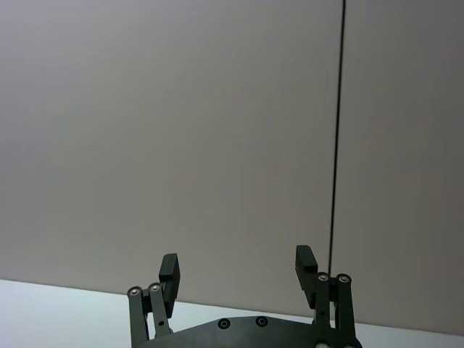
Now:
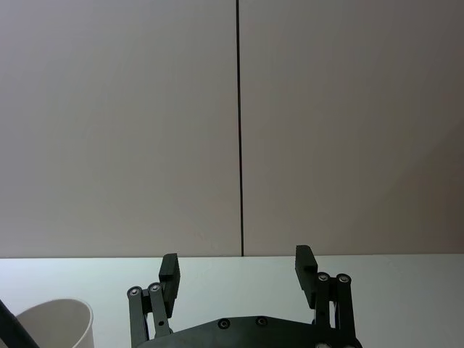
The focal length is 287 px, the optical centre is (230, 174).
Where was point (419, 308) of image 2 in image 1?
out of view
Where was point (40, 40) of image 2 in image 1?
[135, 77]
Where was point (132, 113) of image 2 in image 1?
[216, 149]
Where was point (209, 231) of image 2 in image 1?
[290, 284]
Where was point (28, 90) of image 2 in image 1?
[119, 124]
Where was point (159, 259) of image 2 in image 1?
[230, 309]
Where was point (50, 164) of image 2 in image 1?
[129, 197]
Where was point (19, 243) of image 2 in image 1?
[91, 273]
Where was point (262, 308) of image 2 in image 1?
out of view
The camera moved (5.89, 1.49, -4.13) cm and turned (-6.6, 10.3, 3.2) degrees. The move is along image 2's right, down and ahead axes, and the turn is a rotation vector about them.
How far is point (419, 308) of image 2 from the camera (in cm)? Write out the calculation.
Match in image 1: out of view, so can't triangulate
Depth by eye ≈ 42.1 cm
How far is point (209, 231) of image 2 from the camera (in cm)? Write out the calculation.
Match in image 1: (290, 284)
Lens distortion: small
With the camera's turn undone = (290, 284) rotated by (6.6, -10.3, -3.2) degrees = (241, 244)
Shift in x = 241 - 209 = 32 px
Pixels from centre = 241 - 230 = 11 px
Depth = (focal length · move right - pixels from centre · move ahead) / shift = (287 · 5.89 - 11 · (-4.13)) / 32 = (1690.43 - (-45.43)) / 32 = 1735.86 / 32 = 54.2 cm
